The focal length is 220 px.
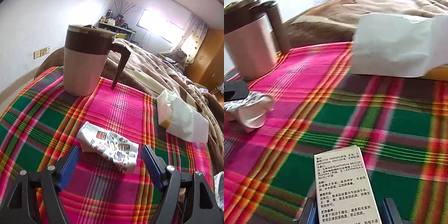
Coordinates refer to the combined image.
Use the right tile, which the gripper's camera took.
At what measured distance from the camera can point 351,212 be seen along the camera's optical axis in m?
0.098

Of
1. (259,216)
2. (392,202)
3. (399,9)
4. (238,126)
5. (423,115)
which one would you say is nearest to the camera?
(392,202)

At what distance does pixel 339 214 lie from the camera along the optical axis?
98mm

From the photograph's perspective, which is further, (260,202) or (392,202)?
(260,202)

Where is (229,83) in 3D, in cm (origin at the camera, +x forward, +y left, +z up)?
(17.5, 9.3, 2.8)

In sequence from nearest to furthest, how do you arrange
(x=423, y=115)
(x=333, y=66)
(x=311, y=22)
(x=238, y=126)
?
(x=423, y=115)
(x=238, y=126)
(x=333, y=66)
(x=311, y=22)

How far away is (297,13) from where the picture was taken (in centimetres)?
162.4

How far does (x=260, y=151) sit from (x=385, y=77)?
16.4cm

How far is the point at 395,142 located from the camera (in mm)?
171

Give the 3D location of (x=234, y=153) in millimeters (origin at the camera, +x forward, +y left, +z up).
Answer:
(208, 108, -40)

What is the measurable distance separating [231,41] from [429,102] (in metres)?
0.304

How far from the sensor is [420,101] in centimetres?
20.5

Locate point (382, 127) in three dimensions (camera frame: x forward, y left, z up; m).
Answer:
(0.188, -0.040, -0.014)

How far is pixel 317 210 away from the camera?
10.4cm

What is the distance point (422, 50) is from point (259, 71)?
0.259m

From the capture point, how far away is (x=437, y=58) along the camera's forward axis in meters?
0.183

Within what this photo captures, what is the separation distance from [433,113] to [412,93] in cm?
3.7

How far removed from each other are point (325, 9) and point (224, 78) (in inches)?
17.25

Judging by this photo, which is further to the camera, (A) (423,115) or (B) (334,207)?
(A) (423,115)

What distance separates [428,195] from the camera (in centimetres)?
12.7

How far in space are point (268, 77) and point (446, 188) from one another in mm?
290

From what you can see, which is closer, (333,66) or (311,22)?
(333,66)

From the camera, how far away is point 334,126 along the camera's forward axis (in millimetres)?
203
